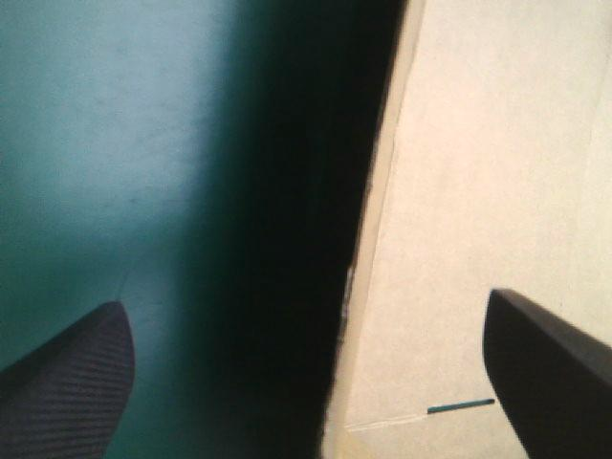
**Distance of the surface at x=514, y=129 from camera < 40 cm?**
yes

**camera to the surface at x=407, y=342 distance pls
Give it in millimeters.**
about 251 mm

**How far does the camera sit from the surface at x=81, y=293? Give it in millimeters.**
about 167 mm

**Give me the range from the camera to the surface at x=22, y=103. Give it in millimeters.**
about 155 mm

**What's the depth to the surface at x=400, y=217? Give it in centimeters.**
about 24.1 cm

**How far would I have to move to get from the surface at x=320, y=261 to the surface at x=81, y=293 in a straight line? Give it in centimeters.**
about 10.0 cm

